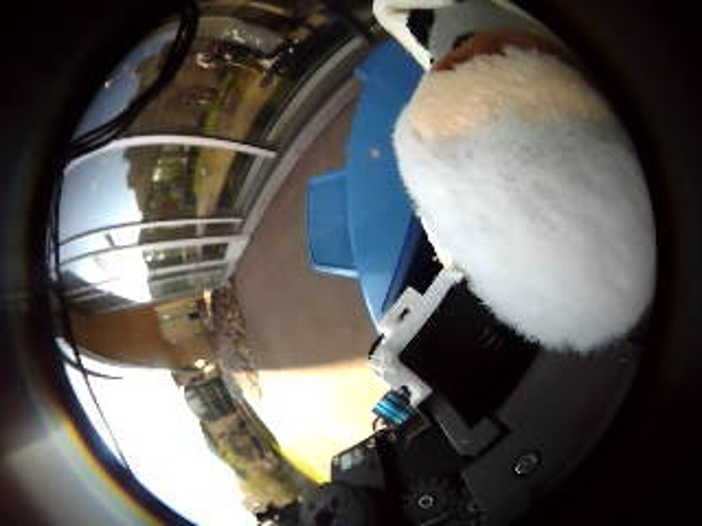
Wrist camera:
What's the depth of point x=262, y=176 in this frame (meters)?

~1.50 m

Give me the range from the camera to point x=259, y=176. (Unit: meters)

~1.53 m

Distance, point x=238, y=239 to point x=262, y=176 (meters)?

~1.24 m

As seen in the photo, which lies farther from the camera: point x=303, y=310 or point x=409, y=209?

Point x=303, y=310

